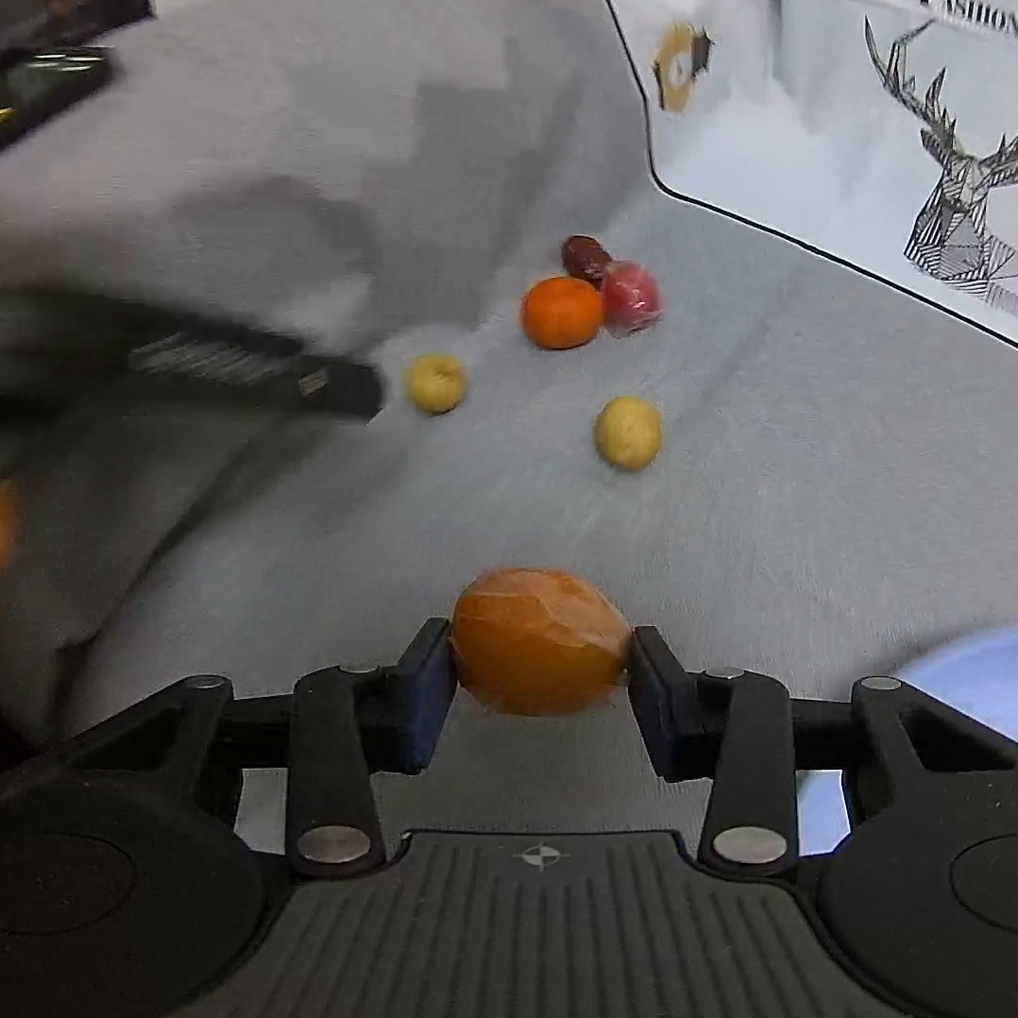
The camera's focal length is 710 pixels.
(1) In pixel coordinates with the origin at the top-left and y increasing downward, which has the larger y value: the dark date or the wrapped orange fruit located at (539, 640)?
Solution: the wrapped orange fruit
(2) Which of the red wrapped fruit located at (631, 295) or the wrapped orange fruit located at (539, 640) could a straight wire from the camera reach only using the longer length?
Solution: the red wrapped fruit
